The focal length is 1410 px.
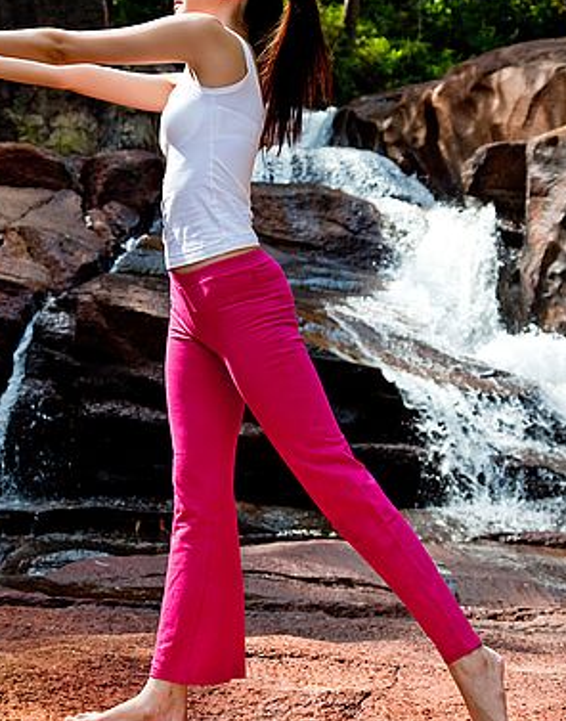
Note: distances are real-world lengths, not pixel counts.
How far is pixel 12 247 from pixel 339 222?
374 cm

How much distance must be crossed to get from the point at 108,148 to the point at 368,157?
117 inches

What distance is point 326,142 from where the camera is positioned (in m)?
17.1

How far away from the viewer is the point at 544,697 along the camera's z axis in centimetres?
353

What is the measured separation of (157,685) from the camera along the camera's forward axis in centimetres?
307

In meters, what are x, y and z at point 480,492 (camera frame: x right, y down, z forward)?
(1.20, 0.80, 8.64)

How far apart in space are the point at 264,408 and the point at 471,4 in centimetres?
2303

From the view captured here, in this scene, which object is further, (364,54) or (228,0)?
(364,54)

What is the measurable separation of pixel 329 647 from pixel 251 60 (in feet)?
5.94

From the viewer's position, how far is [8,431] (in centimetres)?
861

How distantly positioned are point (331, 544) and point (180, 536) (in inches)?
129

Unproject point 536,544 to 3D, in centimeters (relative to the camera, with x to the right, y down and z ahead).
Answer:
(133, 96, 744)

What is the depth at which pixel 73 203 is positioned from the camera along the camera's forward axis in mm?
11038

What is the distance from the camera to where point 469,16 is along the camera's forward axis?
24746 millimetres

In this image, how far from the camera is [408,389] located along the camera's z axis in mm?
8921

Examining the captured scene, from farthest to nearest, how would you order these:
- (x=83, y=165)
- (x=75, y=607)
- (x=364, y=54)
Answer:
(x=364, y=54) → (x=83, y=165) → (x=75, y=607)

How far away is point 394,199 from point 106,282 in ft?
18.0

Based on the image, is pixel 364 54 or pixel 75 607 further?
pixel 364 54

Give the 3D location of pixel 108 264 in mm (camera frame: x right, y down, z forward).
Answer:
(-1286, -703, 10336)

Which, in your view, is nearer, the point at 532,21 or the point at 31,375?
the point at 31,375

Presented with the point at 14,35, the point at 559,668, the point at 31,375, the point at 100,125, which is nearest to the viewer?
the point at 14,35

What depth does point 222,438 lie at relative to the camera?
3.15 metres

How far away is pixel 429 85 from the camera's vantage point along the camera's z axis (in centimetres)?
1626
